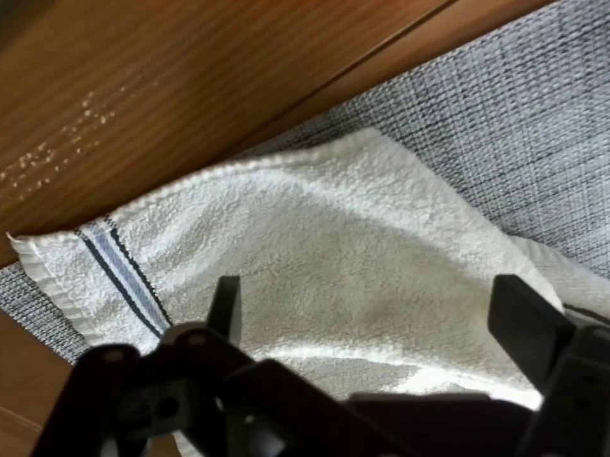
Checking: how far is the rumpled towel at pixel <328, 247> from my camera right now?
around 21 centimetres

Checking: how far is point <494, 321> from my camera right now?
around 16 centimetres

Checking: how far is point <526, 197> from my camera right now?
around 23 centimetres

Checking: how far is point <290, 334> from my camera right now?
around 23 centimetres

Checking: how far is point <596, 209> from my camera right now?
around 24 centimetres

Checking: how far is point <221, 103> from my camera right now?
around 18 centimetres

